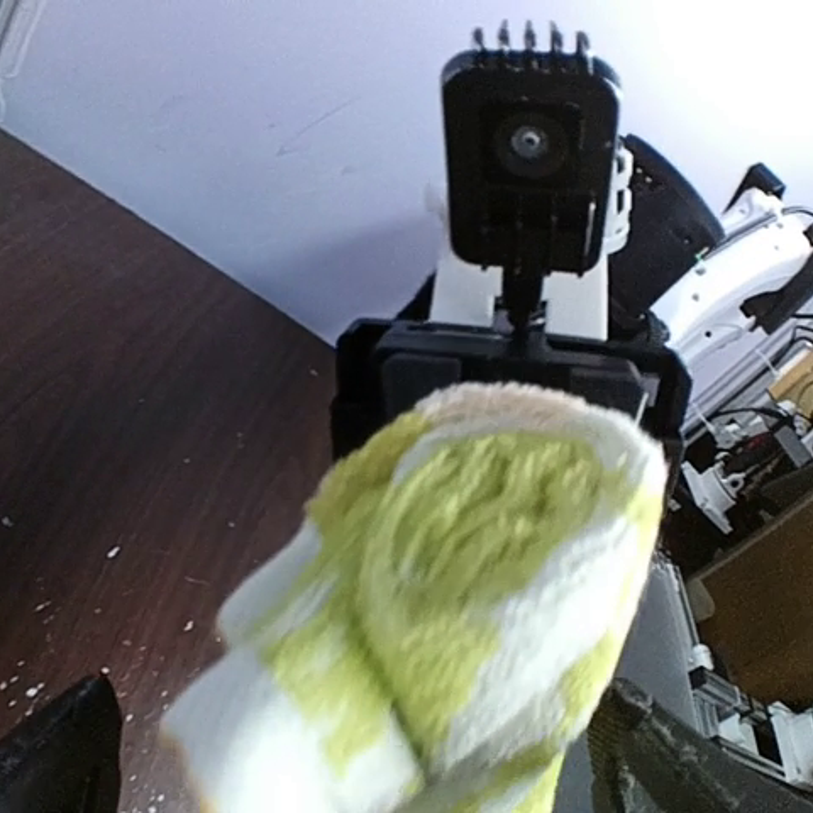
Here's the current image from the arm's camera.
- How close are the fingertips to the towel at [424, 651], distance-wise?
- About 0.044 m straight-line.
